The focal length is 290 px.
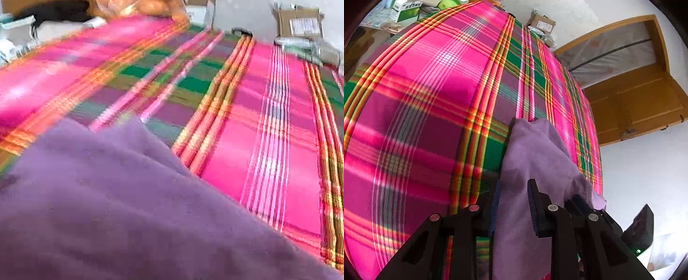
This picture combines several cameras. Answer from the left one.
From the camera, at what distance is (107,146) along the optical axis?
18.0 centimetres

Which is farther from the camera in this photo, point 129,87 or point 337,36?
point 337,36

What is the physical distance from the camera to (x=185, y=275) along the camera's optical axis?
0.117m

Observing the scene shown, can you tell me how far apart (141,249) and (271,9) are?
144.3 centimetres

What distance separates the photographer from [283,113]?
0.306m

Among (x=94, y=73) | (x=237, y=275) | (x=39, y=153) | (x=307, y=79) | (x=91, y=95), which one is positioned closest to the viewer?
(x=237, y=275)

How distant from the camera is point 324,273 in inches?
4.19

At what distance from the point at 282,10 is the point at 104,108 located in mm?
1199

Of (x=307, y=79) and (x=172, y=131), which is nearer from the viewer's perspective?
(x=172, y=131)

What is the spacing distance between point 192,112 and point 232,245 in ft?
0.550

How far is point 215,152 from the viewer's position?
0.754 feet

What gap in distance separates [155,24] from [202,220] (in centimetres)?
50.1

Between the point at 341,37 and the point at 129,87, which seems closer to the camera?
the point at 129,87

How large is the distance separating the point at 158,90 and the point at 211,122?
7.4 centimetres

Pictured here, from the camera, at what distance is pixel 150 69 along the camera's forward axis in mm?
352

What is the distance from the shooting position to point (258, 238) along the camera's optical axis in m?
0.130

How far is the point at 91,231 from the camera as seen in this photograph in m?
0.136

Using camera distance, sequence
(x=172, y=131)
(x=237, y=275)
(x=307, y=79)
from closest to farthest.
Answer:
(x=237, y=275) < (x=172, y=131) < (x=307, y=79)

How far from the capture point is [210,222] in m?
0.138

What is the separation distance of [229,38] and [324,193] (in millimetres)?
410

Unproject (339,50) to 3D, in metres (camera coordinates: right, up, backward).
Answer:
(0.714, 0.440, -1.059)

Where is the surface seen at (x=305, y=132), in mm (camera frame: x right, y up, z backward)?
(140, 14, -279)

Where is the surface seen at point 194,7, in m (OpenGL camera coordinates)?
(0.107, 0.685, -1.340)
